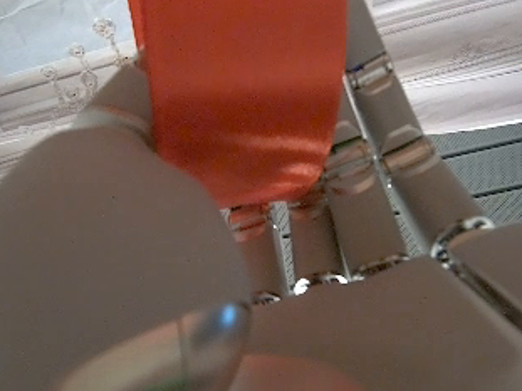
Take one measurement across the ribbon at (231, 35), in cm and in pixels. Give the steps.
Actual size: about 4.2 cm
Opposite edges: (142, 53), (344, 13)
Apparent size = sqrt((344 - 142)^2 + (53 - 13)^2) = 206 px
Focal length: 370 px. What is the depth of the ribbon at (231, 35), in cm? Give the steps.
Distance from the camera = focal length * actual size / apparent size = 370 * 4.2 / 206 = 7.5 cm
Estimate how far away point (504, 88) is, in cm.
56.4
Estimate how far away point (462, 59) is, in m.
0.529
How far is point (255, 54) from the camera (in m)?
0.075
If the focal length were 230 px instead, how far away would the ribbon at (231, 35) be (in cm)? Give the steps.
Distance from the camera = focal length * actual size / apparent size = 230 * 4.2 / 206 = 4.7 cm
